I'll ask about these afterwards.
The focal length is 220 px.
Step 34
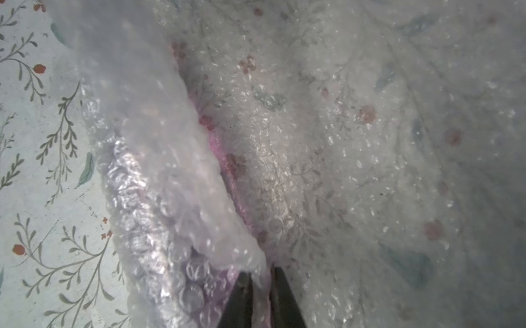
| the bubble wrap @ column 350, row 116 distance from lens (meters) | 0.15 |
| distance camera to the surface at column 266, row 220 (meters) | 0.15 |
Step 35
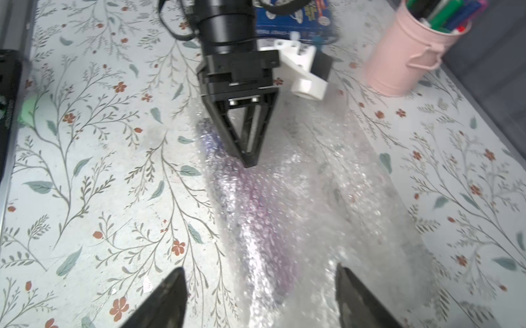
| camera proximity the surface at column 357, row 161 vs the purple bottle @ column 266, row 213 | purple bottle @ column 266, row 213 |
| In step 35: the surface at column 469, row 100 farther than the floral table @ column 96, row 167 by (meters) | 0.11 |
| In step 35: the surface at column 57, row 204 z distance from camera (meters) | 0.26 |
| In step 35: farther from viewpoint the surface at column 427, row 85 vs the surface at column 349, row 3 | surface at column 349, row 3 |
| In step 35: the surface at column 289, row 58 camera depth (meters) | 0.22 |
